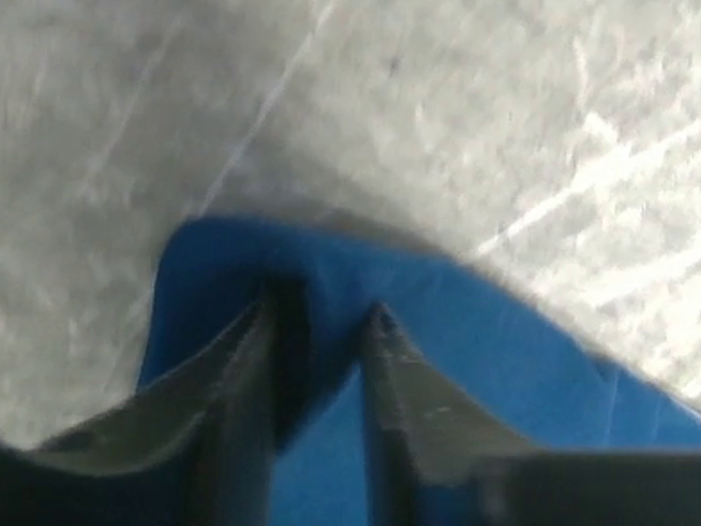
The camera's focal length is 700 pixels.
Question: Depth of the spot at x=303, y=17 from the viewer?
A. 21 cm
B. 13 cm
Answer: B.

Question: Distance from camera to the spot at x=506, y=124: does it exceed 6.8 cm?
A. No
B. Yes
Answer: B.

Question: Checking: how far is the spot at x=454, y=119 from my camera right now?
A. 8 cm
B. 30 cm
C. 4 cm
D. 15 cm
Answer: D.

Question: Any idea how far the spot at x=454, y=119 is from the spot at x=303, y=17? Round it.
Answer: 4 cm

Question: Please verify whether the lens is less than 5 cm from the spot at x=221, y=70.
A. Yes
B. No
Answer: B.

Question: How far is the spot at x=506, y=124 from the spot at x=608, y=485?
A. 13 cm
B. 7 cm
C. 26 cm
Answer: A.

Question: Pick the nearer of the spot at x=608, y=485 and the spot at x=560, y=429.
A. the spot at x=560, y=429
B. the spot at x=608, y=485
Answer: B.

